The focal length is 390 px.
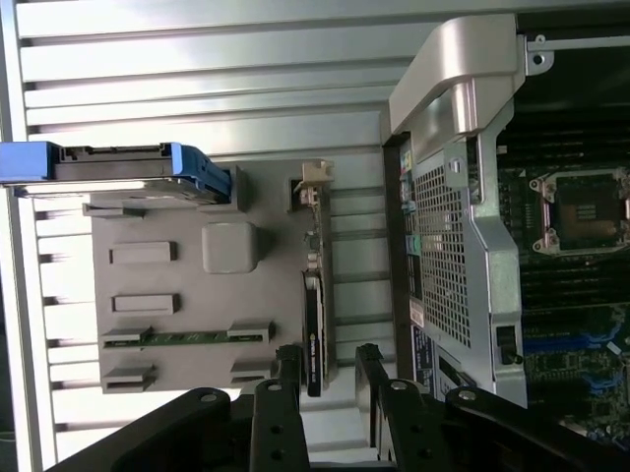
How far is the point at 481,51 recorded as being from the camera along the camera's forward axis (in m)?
0.19

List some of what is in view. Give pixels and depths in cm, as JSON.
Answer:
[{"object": "card", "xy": [315, 324], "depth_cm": 28.0}]

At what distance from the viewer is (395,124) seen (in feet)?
0.97

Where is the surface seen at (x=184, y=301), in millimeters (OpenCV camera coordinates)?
(-118, 55, 353)

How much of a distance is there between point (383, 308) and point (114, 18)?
1.217ft

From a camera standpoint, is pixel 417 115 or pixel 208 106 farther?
pixel 208 106

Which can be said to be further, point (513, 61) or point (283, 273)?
point (283, 273)

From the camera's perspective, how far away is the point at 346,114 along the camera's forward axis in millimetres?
361

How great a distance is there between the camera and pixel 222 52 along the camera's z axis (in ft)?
1.18

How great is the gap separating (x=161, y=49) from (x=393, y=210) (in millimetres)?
262

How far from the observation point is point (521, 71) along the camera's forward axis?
0.637 feet

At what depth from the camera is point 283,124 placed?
0.36 meters

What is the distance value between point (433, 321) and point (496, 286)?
98 millimetres

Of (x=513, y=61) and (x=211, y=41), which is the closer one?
(x=513, y=61)

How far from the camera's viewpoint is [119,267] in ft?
1.15

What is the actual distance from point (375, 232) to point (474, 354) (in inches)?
6.60

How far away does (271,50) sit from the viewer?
14.16 inches

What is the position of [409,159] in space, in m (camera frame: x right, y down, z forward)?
(0.078, -0.067, 0.319)
